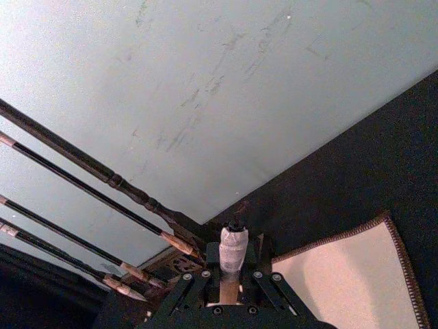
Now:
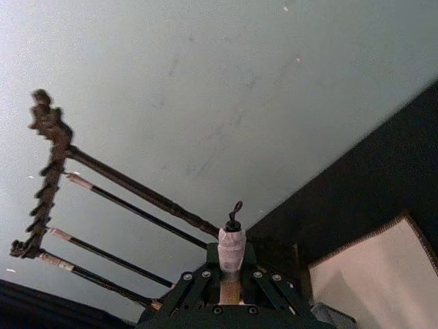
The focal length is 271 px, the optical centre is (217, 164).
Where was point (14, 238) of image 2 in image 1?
out of view
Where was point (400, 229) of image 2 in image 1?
[377, 233]
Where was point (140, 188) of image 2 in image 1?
[73, 152]
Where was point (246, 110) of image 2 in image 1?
[225, 76]
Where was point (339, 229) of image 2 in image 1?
[312, 223]
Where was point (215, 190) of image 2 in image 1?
[188, 165]
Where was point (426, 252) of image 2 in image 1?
[401, 265]
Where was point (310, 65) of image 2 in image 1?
[302, 26]
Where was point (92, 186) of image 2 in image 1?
[15, 143]
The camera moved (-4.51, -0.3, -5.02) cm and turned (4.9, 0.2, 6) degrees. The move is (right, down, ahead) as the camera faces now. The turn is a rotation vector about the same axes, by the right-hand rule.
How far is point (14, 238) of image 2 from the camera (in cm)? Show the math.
Match in image 1: out of view, so can't triangulate
Estimated depth ≈ 74.8 cm
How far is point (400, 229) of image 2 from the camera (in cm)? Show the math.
Match in image 1: (377, 233)
Lens distortion: small
Without the rotation = (377, 233) rotated by (-4.9, -0.2, -6) degrees = (387, 240)
Parallax in x = 387 - 400 = -13 px
Pixels from centre = 387 - 217 = 170 px
Depth = (focal length * move right - pixels from centre * move ahead) / parallax = (271 * (-4.51) - 170 * (-5.02)) / (-13) = (-1222.21 - (-853.4)) / (-13) = -368.81 / (-13) = 28.4 cm
